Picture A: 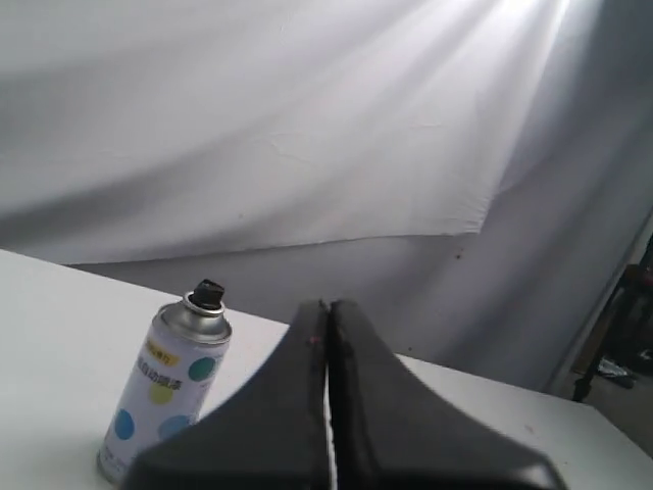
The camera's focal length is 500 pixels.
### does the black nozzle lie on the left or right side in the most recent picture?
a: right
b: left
b

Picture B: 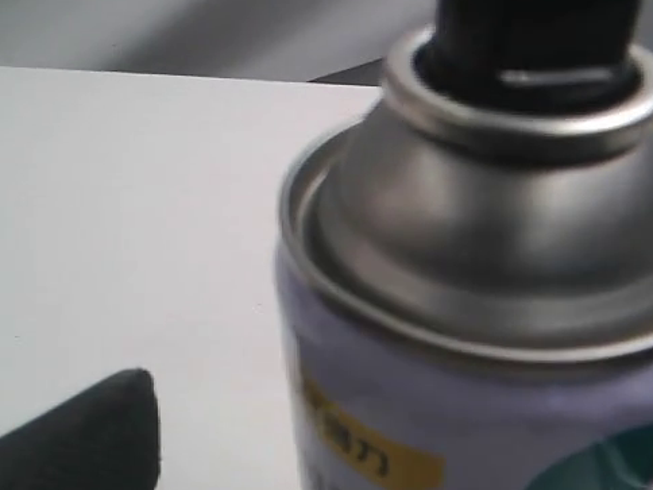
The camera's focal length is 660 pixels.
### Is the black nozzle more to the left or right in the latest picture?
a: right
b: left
a

